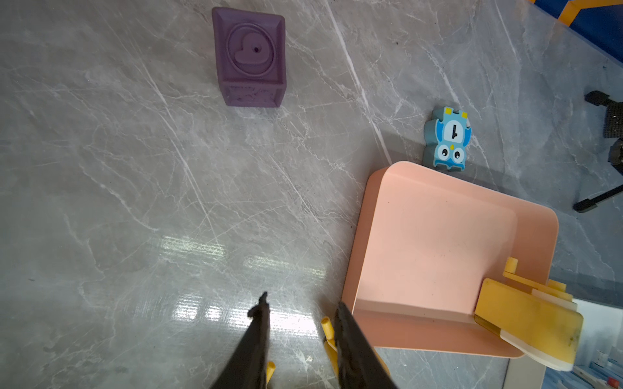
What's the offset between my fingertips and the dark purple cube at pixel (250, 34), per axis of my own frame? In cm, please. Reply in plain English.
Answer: Travel 4.4cm to the left, 11.4cm up and 14.7cm forward.
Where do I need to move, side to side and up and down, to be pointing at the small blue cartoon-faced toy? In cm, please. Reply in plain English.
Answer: 17.1cm to the right and 3.1cm up should do it.
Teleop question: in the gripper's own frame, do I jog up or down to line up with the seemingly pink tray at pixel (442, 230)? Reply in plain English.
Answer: In the end effector's frame, the vertical direction toward the seemingly pink tray at pixel (442, 230) is down.
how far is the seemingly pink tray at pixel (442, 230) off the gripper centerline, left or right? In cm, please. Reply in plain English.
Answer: About 18.3cm to the right.
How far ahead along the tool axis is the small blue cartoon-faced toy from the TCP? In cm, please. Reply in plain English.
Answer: 20.4cm along the approach axis.
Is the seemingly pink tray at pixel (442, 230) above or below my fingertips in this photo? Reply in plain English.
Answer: The seemingly pink tray at pixel (442, 230) appears above the fingertips in the photo.
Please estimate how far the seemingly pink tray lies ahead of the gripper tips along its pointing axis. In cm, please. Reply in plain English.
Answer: About 17.4cm.
